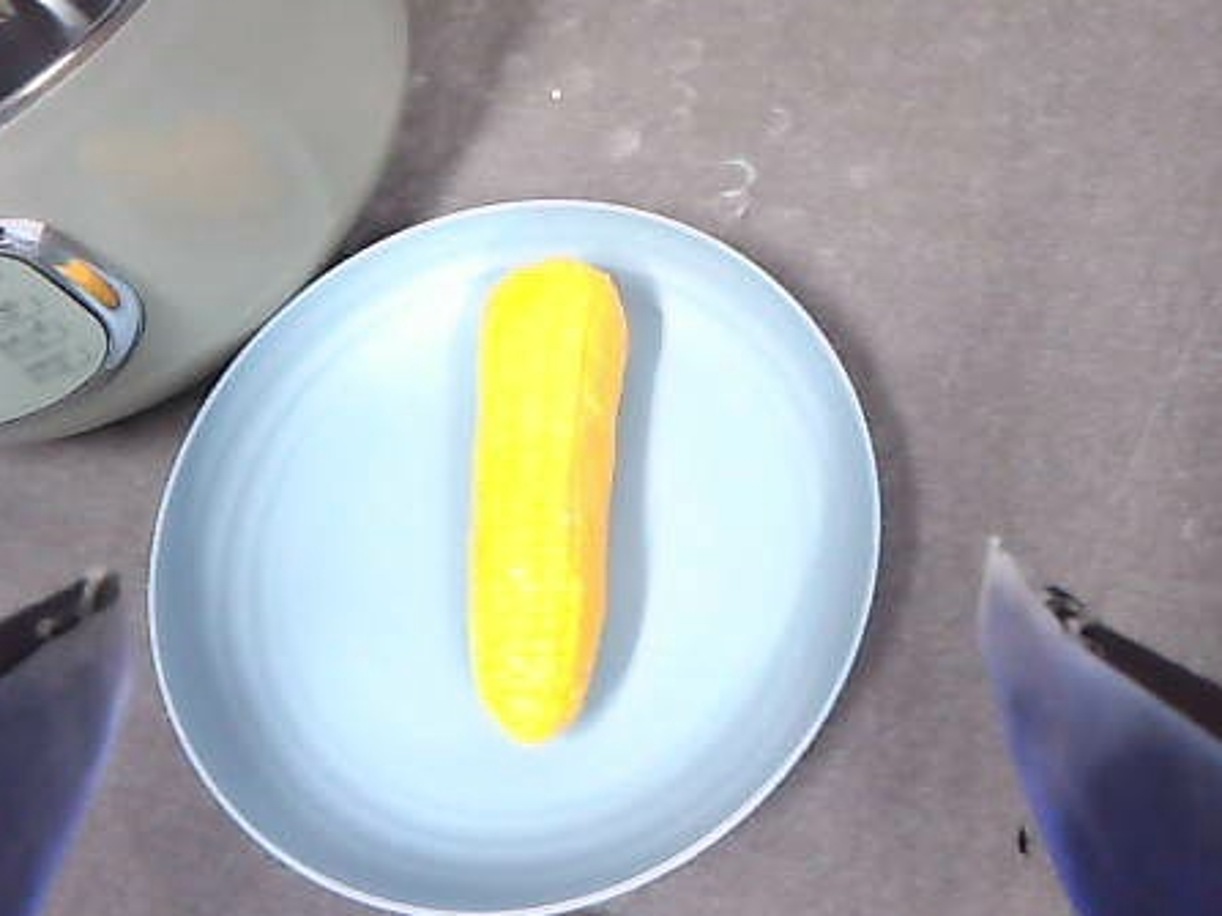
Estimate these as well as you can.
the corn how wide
Best guess: 1.4 inches.
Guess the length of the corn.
Roughly 5.1 inches at its longest.
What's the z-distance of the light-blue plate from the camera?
About 12.1 inches.
